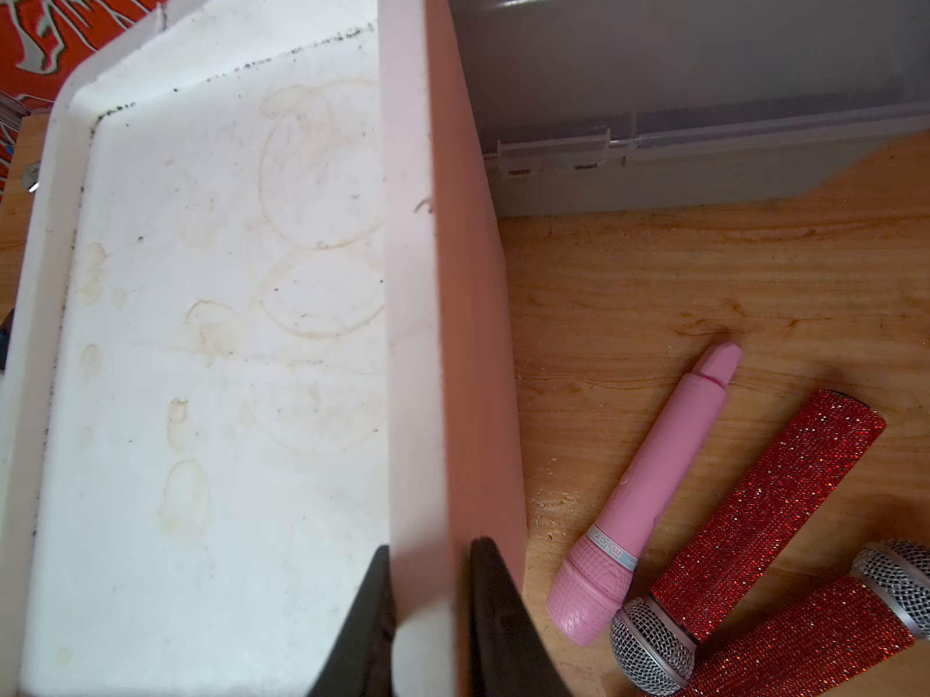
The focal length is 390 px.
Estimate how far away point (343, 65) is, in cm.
14.6
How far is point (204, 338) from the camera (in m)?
0.144
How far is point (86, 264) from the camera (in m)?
0.173
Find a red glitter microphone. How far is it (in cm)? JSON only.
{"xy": [851, 606], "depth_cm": 24.9}
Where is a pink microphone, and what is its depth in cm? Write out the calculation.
Position in the image: (595, 574)
Opposite edges: (566, 634), (714, 346)
Size in the image = sqrt((714 - 566)^2 + (634 - 346)^2) = 324 px
Physical size ≈ 22.8 cm
Depth = focal length * physical size / size in the image = 390 * 22.8 / 324 = 27.4 cm
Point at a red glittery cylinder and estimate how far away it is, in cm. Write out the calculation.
Position in the image: (836, 427)
Opposite edges: (673, 619), (857, 401)
Size in the image = sqrt((857 - 673)^2 + (619 - 401)^2) = 285 px
Physical size ≈ 18.3 cm
Depth = focal length * physical size / size in the image = 390 * 18.3 / 285 = 25.0 cm
